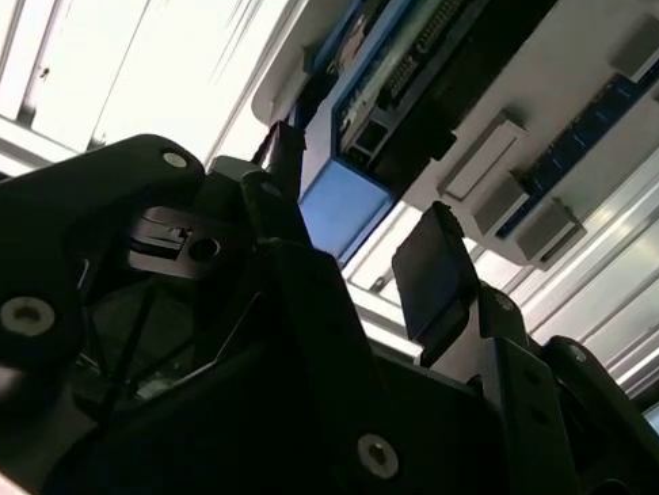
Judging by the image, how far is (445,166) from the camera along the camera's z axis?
0.307 m

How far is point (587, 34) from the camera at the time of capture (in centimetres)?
26.7

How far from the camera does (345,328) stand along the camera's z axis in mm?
84

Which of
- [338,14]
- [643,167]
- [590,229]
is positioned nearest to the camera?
[338,14]

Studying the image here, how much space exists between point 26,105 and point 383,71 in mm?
240

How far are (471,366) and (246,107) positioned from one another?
22.4 centimetres

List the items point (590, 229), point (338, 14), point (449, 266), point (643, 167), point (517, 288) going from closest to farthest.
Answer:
point (449, 266), point (338, 14), point (643, 167), point (590, 229), point (517, 288)

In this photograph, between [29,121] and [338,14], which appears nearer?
[338,14]

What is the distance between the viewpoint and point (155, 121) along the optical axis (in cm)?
29.9

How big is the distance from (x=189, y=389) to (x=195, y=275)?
0.121ft

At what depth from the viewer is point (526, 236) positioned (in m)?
0.330

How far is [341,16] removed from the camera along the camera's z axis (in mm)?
258

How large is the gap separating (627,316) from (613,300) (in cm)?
2.2

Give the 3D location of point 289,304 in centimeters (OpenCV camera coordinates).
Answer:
(-0.6, 0.9, 8.3)

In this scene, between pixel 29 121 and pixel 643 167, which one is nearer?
pixel 29 121

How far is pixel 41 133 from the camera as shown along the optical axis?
0.988 feet

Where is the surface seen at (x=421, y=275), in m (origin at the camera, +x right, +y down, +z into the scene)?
(0.024, 0.007, 0.144)

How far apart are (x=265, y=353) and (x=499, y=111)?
246 mm

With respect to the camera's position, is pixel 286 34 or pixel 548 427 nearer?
pixel 548 427

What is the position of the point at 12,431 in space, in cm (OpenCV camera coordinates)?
(-3.7, 2.2, 6.3)

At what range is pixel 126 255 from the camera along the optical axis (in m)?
0.099

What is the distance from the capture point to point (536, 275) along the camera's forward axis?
368mm

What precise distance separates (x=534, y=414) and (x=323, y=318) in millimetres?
39
